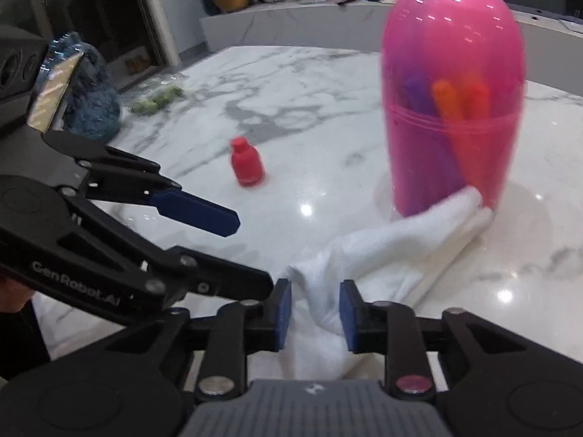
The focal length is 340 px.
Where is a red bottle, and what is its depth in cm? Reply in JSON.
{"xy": [246, 161], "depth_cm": 27.5}
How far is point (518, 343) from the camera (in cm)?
6.6
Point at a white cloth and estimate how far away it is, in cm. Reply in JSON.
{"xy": [395, 262], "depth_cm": 15.3}
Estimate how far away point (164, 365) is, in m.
0.062
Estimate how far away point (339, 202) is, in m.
0.257
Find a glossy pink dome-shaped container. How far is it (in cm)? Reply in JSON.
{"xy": [453, 48], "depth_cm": 13.4}
